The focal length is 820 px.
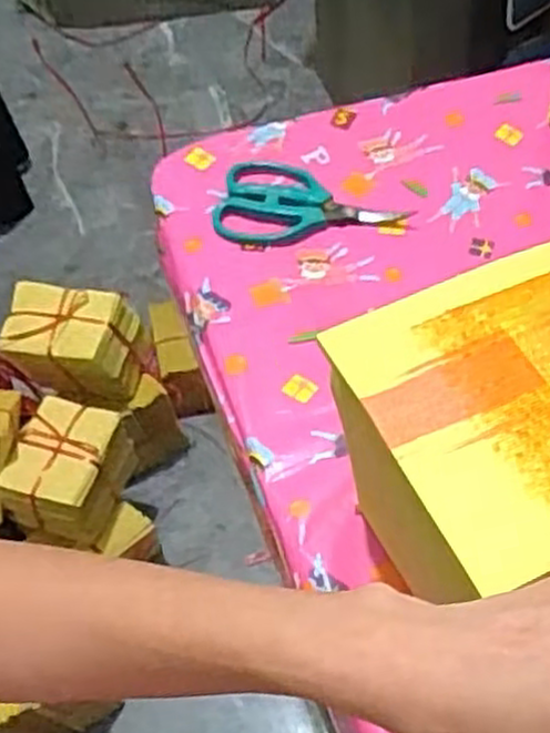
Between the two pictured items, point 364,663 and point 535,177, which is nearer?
point 364,663

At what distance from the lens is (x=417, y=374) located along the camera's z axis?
1.242 feet

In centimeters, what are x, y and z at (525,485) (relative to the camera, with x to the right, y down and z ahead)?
(10.4, 4.9, 33.1)

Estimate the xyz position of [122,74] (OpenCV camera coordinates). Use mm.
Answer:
(-319, -628, 2137)

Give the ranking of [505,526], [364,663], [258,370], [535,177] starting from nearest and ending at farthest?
[364,663] → [505,526] → [258,370] → [535,177]

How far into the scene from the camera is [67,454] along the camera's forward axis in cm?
121.4

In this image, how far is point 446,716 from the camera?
0.247 m

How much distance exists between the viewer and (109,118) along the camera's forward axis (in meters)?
2.014

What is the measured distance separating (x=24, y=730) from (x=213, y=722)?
0.256m

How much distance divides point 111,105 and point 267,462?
5.322ft

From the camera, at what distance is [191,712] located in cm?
119.0

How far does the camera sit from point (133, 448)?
1.310 m

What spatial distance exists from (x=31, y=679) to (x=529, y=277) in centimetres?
29.2

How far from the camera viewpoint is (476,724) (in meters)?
0.244

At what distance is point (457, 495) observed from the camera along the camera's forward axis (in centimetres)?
33.1

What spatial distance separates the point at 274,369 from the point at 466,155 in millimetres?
257

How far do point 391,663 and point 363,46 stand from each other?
169.3cm

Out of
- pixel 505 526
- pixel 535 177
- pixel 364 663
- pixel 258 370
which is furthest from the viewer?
pixel 535 177

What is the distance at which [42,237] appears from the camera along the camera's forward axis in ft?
5.927

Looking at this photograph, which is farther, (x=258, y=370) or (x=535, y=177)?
(x=535, y=177)

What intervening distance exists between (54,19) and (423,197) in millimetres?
1784

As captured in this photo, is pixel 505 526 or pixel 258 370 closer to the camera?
pixel 505 526

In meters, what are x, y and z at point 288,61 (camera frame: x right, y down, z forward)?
(0.052, -0.653, 2.037)
